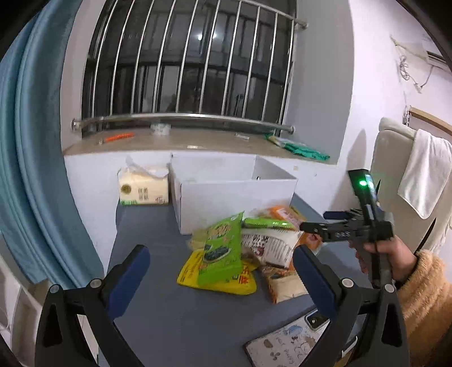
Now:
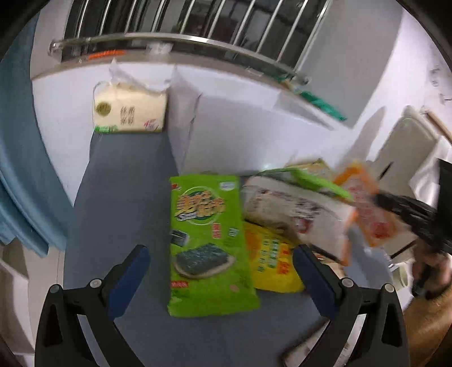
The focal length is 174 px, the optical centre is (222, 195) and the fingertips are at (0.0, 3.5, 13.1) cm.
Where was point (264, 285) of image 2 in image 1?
[229, 291]
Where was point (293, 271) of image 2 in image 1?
[252, 281]
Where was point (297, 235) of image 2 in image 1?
[257, 258]
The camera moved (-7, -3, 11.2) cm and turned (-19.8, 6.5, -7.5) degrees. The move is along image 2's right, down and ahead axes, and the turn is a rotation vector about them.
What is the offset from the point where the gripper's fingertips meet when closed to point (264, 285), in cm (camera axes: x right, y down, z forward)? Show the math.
Same point in image 1: (229, 291)
Lens distortion: too large to triangulate
Depth by eye ≈ 14.3 cm
Right of the camera ≈ 3.9 cm
Down from the camera ≈ 8.4 cm
Offset = (right, down, depth) − fingertips = (3.9, 8.4, 14.3) − (0.0, 3.5, 13.1) = (3.9, 4.9, 1.2) cm
Is that point where the fingertips would close? no
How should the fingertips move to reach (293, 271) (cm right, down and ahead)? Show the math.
Same point in image 1: (252, 281)
Lens distortion: too large to triangulate
Depth by eye ≈ 15.3 cm
Right of the camera ≈ 7.2 cm
Down from the camera ≈ 7.7 cm
Offset = (right, down, depth) − fingertips = (7.2, 7.7, 15.3) − (0.0, 3.5, 13.1) = (7.2, 4.2, 2.2) cm
Is that point where the fingertips would close? no
